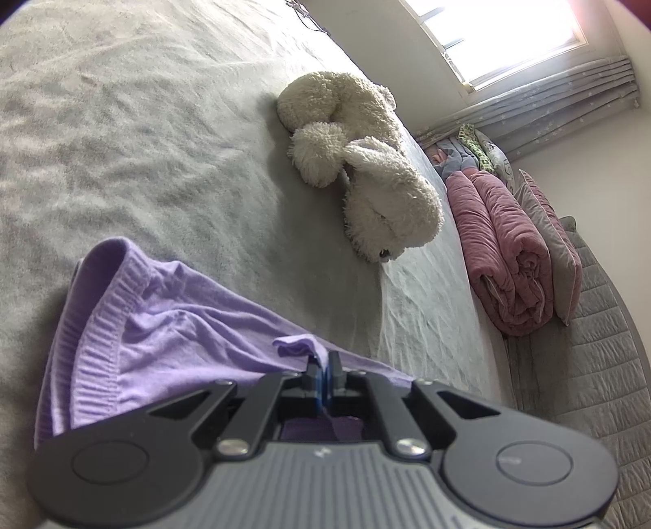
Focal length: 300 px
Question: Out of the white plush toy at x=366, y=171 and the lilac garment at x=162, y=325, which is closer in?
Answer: The lilac garment

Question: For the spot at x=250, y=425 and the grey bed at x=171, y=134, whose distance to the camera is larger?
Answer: The grey bed at x=171, y=134

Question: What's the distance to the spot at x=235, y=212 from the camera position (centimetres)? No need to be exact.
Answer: Approximately 22 centimetres

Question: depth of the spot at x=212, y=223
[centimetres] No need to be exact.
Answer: Approximately 20 centimetres

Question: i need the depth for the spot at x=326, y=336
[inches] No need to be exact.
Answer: Approximately 10 inches

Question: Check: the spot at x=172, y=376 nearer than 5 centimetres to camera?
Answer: No

